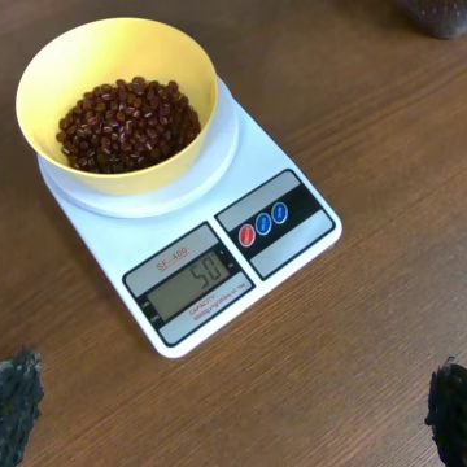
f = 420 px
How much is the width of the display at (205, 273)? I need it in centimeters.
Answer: approx. 2.0 cm
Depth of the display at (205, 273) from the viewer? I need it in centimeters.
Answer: approx. 27.8 cm
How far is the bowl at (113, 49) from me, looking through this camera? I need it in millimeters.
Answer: approx. 285 mm
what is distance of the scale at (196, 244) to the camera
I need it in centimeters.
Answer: approx. 28.2 cm
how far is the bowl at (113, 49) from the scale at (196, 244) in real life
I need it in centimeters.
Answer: approx. 14.4 cm
